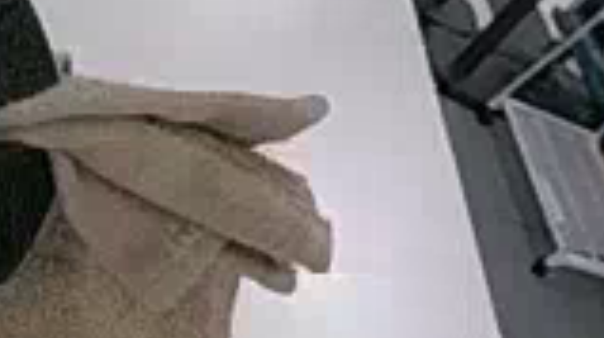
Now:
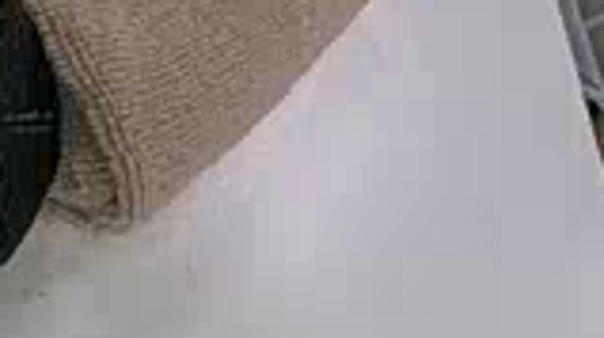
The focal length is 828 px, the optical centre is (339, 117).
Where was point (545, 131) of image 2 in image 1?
out of view
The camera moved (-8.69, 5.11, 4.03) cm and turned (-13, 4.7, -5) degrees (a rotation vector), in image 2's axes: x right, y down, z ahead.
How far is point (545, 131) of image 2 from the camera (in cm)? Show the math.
Match in image 1: out of view, so can't triangulate
Depth by eye ≈ 40.6 cm
